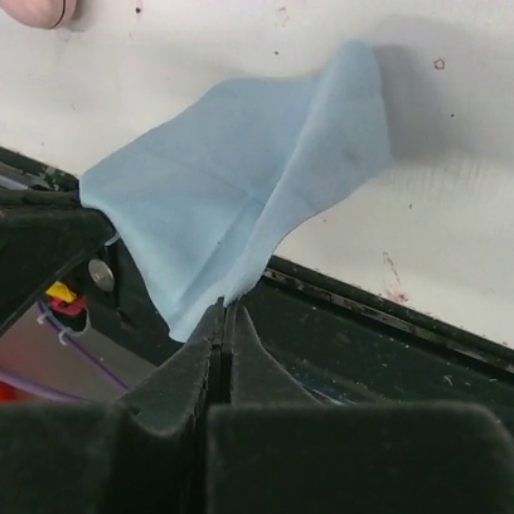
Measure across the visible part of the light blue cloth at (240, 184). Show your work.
Actual size ≈ 11.9 cm
Opposite edges: (134, 256), (379, 92)
Apparent size = √((379 − 134)² + (256 − 92)²) = 295 px
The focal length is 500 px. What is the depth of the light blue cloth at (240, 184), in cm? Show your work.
Distance from the camera = focal length × actual size ÷ apparent size = 500 × 11.9 ÷ 295 = 20.2 cm
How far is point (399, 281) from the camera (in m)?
0.247
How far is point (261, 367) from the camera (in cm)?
9.5
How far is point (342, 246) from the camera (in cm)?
25.8
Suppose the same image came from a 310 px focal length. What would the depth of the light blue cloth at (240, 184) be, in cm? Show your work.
Distance from the camera = focal length × actual size ÷ apparent size = 310 × 11.9 ÷ 295 = 12.5 cm
